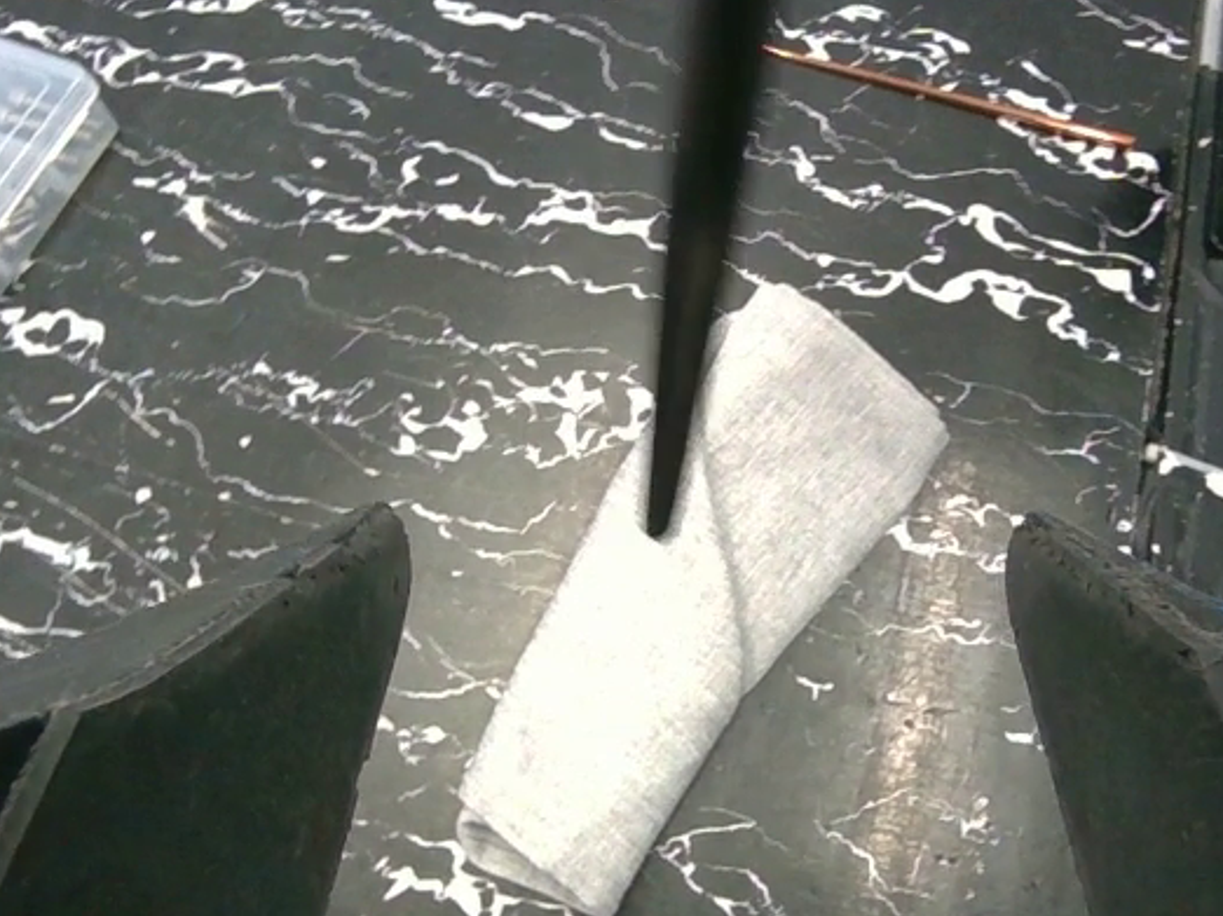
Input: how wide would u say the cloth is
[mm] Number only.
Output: 93
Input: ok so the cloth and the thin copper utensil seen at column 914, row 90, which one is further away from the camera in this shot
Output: thin copper utensil
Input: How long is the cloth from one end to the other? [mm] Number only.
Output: 275
